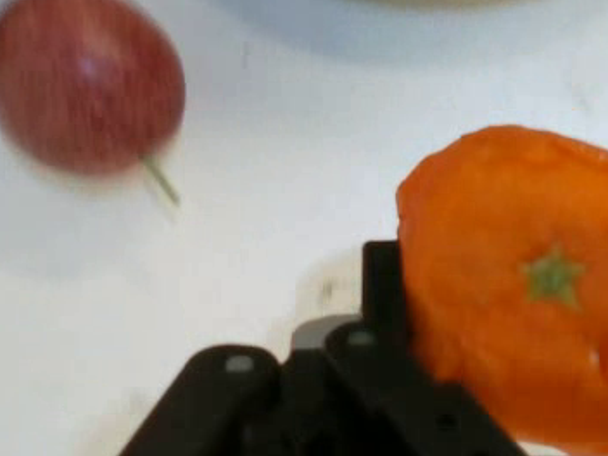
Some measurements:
### Width across the reddish round fruit at (x=83, y=78), please. Tell me briefly.
Something like 6.5cm.

